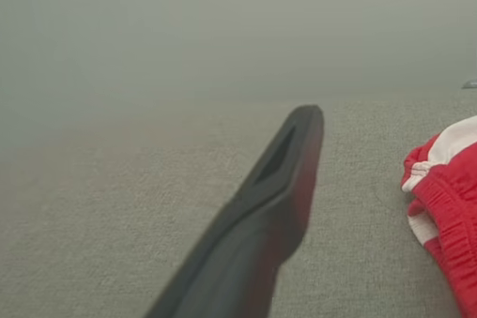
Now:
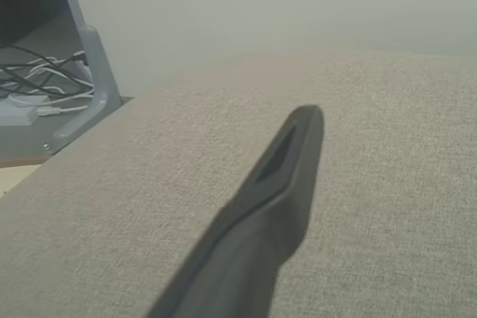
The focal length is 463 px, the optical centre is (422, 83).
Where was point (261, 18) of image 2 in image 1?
[127, 75]
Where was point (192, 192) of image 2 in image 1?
out of view
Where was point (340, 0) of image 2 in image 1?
[214, 46]
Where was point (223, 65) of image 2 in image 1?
[56, 146]
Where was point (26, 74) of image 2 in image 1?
out of view
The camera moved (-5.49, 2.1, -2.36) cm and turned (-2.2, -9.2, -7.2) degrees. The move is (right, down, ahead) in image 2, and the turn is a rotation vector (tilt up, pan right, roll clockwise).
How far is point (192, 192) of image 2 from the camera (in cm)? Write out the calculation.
In image 1: out of view, so can't triangulate
Estimated depth: about 28.6 cm
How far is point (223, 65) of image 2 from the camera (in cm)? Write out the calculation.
In image 1: (56, 146)
Lens distortion: too large to triangulate
Estimated depth: about 46.1 cm
